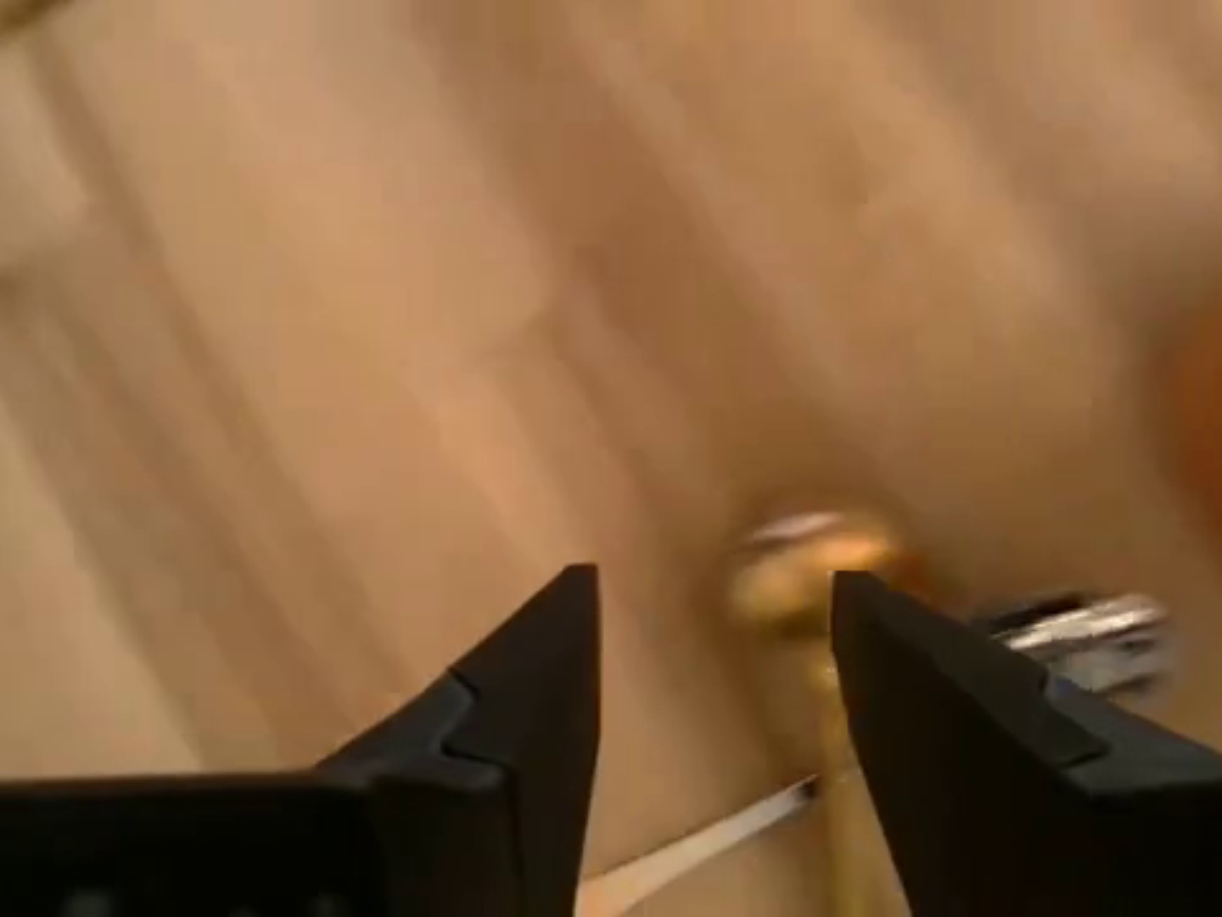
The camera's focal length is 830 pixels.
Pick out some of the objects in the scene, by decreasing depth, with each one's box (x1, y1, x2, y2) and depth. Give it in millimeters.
1. gold spoon: [731, 509, 914, 917]; 175 mm
2. silver metal object: [990, 594, 1171, 695]; 154 mm

